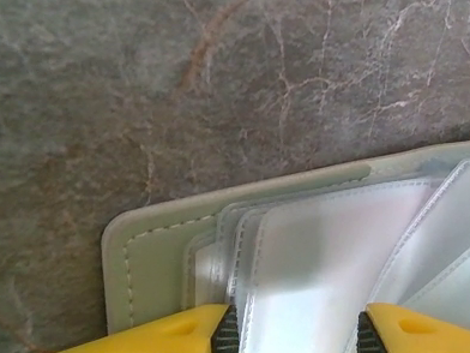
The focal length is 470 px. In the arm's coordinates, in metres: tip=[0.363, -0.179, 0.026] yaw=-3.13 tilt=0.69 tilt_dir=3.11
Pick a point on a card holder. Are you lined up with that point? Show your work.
Card holder: at (152, 263)
Spot straight below the gripper: (274, 303)
Offset right in the picture ≈ -0.022 m
Offset up in the picture ≈ 0.019 m
Picture right, in the arm's axes = (cos(yaw), sin(yaw)) = (cos(-3.13), sin(-3.13)) = (-1.000, -0.012)
Picture up, in the arm's axes = (-sin(yaw), cos(yaw)) = (0.012, -1.000)
Move = offset right × picture right + offset up × picture up = -0.022 × (-1.000, -0.012) + 0.019 × (0.012, -1.000) = (0.022, -0.019) m
Target = tip + move = (0.363, -0.179) + (0.022, -0.019) = (0.385, -0.198) m
Distance to move = √(0.022² + (-0.019)²) = 0.029 m
Lined up (within 0.02 m)? 0.029 ≥ 0.02, so no
